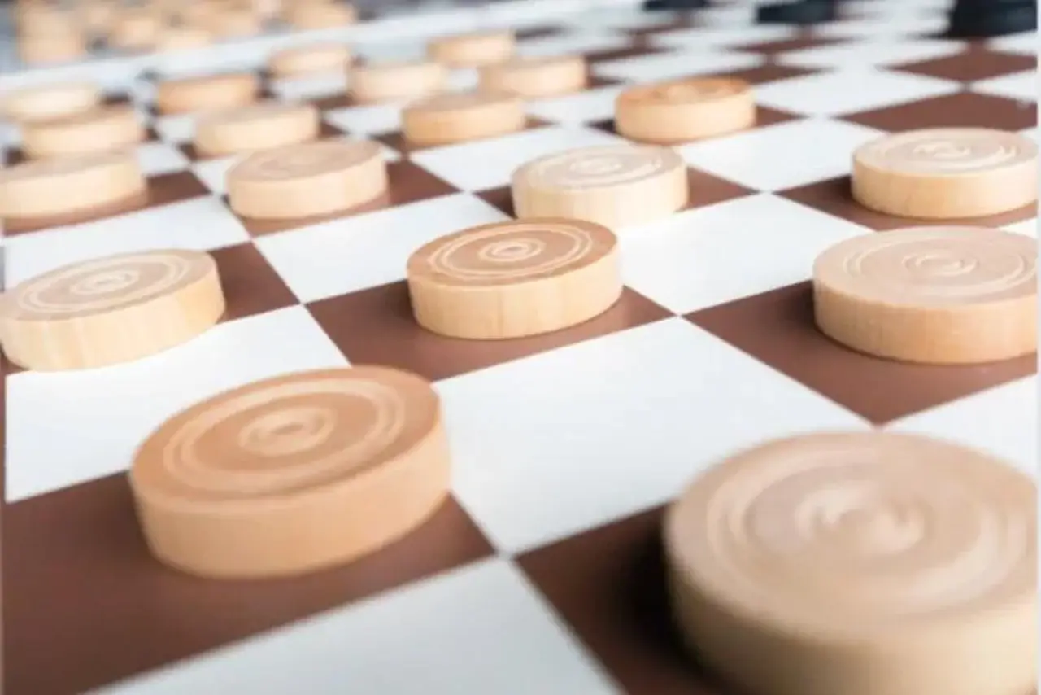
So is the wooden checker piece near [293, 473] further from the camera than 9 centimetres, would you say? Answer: Yes
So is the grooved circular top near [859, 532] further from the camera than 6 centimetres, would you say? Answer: Yes
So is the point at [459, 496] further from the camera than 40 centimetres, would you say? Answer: No
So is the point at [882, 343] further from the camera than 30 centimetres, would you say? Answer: No
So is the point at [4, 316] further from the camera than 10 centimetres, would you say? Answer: Yes
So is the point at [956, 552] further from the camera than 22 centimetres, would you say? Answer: No
